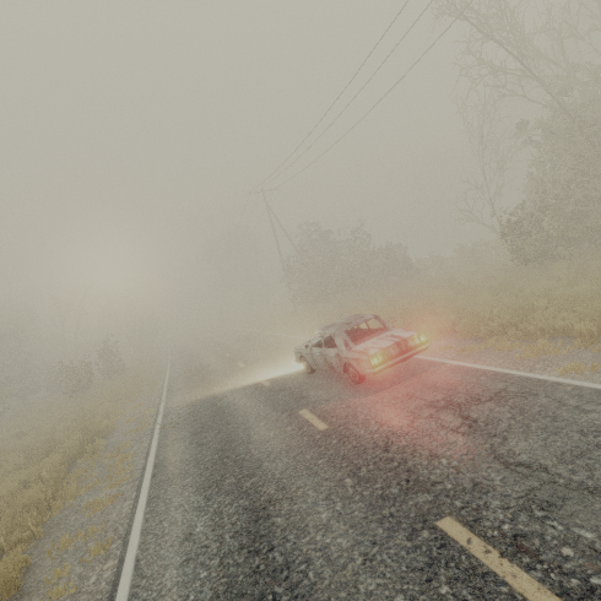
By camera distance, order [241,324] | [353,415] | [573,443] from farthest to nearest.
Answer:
[241,324] > [353,415] > [573,443]

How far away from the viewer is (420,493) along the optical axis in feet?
16.0

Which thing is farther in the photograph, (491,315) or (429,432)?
(491,315)

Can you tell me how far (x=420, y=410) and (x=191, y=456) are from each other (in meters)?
4.96

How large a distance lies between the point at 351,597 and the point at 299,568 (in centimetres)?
75

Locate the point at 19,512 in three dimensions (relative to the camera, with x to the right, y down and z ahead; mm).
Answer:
(-6257, 4696, 8414)

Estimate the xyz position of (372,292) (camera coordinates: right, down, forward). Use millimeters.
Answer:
(5310, -595, 30177)

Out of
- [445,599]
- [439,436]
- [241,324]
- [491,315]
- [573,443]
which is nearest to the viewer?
[445,599]

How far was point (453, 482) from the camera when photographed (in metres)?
4.89

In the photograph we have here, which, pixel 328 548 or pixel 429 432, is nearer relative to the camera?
pixel 328 548

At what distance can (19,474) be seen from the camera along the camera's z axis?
12186mm

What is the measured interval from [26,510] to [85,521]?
7.40 feet

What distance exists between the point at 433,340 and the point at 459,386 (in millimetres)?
4755

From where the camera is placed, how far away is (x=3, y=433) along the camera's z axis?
815 inches

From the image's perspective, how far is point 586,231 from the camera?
54.8 ft

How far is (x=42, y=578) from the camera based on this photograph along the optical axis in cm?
610

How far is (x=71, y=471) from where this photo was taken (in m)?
11.2

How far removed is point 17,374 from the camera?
33.3 m

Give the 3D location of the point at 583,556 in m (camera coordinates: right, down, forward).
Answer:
(2.29, 2.09, 3.45)

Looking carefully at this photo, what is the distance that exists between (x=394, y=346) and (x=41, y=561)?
7.84 m

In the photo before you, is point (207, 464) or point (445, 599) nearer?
point (445, 599)

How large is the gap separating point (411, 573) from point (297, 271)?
3363 centimetres
